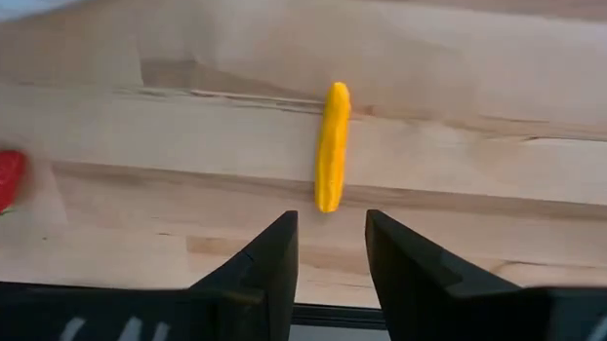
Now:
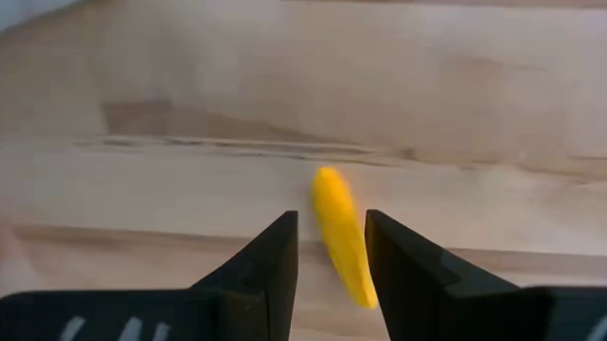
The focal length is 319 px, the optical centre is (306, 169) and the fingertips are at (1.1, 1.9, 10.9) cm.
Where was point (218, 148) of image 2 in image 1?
[227, 100]
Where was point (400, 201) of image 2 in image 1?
[363, 148]
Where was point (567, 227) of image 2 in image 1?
[482, 173]
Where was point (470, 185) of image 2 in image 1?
[413, 137]
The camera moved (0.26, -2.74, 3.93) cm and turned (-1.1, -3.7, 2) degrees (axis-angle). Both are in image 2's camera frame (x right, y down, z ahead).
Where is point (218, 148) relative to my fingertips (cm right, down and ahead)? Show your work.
Match in image 1: (227, 100)
Lens distortion: small
With the camera's turn undone = (227, 100) rotated by (1.1, 3.7, -2) degrees = (246, 97)
Parallax in y = 97 - 148 = -51 px
Pixels from centre = 97 - 169 = -72 px
Depth = (focal length · move down - pixels from centre · move ahead) / parallax = (319 · (-2.74) - (-72) · 3.93) / (-51) = (-874.06 - (-282.96)) / (-51) = -591.1 / (-51) = 11.6 cm
Right of the camera = (x - centre x) · depth / focal length = (218 - 306) · 11.6 / 319 = -3.2 cm
Down from the camera = (y - centre y) · depth / focal length = (148 - 169) · 11.6 / 319 = -0.8 cm
Offset = (right, down, depth) - fingertips = (-3.2, -0.8, 11.6) - (1.1, 1.9, 10.9) = (-4.3, -2.7, 0.7) cm
Is that point where the fingertips would close? no
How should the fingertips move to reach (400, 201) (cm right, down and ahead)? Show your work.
Match in image 1: (363, 148)
Lens distortion: small
With the camera's turn undone = (363, 148) rotated by (1.1, 3.7, -2) degrees = (384, 139)
Parallax in y = 139 - 201 = -62 px
Pixels from centre = 139 - 169 = -30 px
Depth = (focal length · move down - pixels from centre · move ahead) / parallax = (319 · (-2.74) - (-30) · 3.93) / (-62) = (-874.06 - (-117.9)) / (-62) = -756.16 / (-62) = 12.2 cm
Right of the camera = (x - centre x) · depth / focal length = (400 - 306) · 12.2 / 319 = 3.6 cm
Down from the camera = (y - centre y) · depth / focal length = (201 - 169) · 12.2 / 319 = 1.2 cm
Offset = (right, down, depth) - fingertips = (3.6, 1.2, 12.2) - (1.1, 1.9, 10.9) = (2.5, -0.7, 1.3) cm
Is that point where the fingertips would close? maybe
